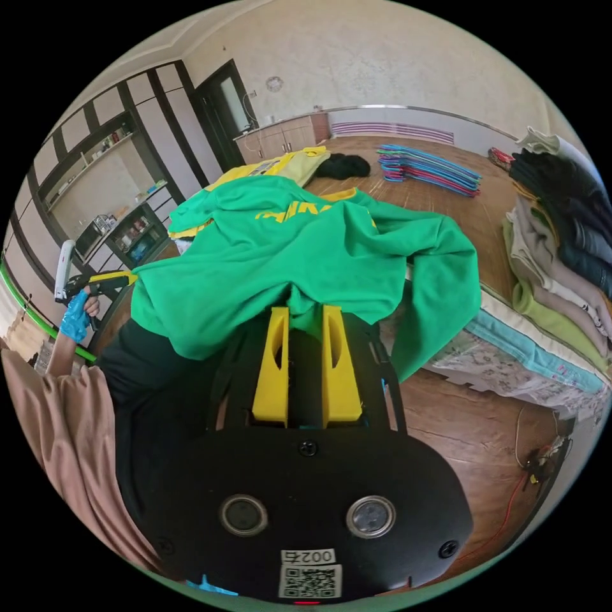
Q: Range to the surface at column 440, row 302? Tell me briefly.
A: About 0.219 metres from the camera.
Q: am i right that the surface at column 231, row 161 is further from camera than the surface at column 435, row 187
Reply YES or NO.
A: YES
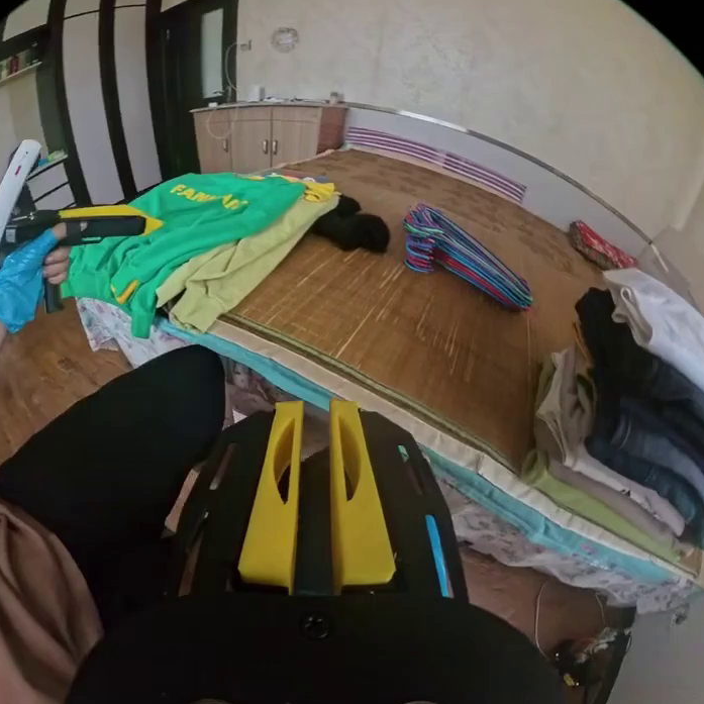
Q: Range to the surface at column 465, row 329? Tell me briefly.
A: About 0.572 metres from the camera.
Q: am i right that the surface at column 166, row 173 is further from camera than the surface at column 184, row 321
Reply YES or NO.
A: YES
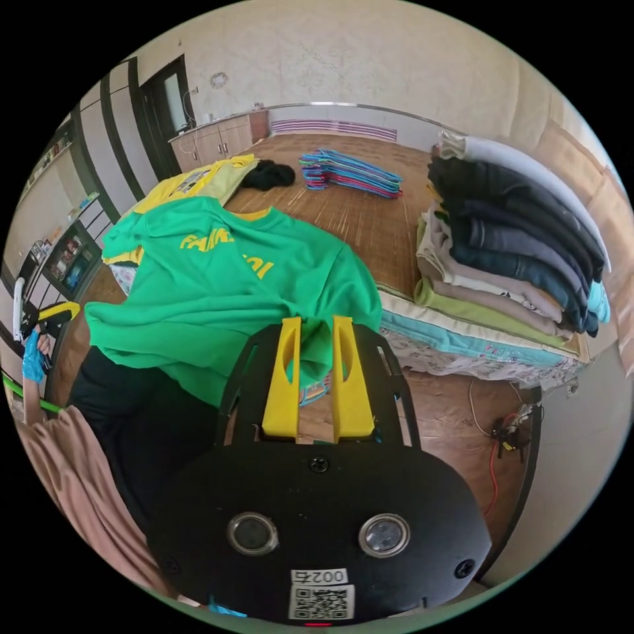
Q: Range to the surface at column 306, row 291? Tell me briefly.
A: About 0.316 metres from the camera.
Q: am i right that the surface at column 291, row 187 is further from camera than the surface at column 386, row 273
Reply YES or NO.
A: YES
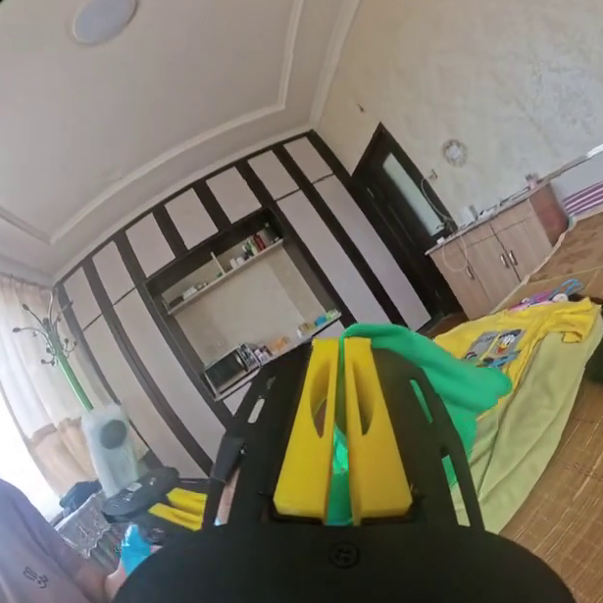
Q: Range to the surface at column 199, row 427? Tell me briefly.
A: About 2.892 metres from the camera.
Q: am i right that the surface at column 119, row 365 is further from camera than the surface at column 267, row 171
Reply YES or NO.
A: NO
